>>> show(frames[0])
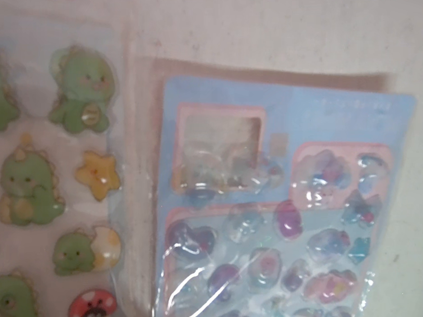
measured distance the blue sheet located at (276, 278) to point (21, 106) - 9.5 cm
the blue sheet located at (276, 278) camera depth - 10.9 cm
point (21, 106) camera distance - 6.6 cm
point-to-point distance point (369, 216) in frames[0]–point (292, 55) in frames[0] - 6.4 cm
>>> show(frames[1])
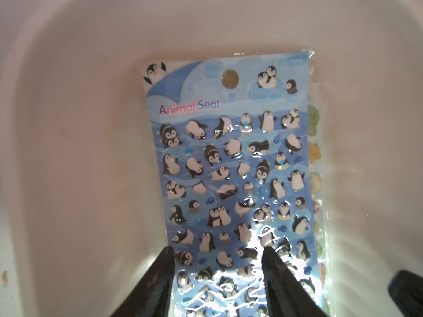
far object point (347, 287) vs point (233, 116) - point (347, 287)
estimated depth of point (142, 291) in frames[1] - 6.7 cm
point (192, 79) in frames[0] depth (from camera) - 8.8 cm
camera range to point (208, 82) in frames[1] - 11.0 cm
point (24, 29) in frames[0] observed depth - 6.6 cm
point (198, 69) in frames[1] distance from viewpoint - 10.9 cm
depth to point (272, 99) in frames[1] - 11.3 cm
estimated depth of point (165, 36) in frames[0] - 8.4 cm
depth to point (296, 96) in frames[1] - 11.4 cm
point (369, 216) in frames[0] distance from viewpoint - 12.6 cm
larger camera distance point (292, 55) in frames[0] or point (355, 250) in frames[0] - point (355, 250) in frames[0]
